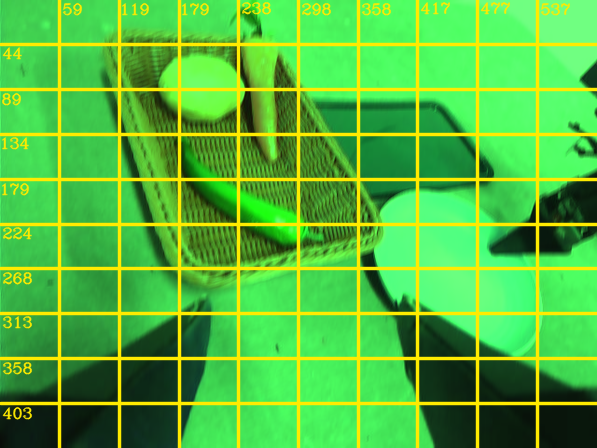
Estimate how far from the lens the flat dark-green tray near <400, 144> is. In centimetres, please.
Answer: 56.5
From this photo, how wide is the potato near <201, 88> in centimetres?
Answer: 8.4
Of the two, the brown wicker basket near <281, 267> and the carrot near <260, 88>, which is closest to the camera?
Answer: brown wicker basket
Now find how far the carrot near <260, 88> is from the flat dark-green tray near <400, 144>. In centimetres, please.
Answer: 21.4
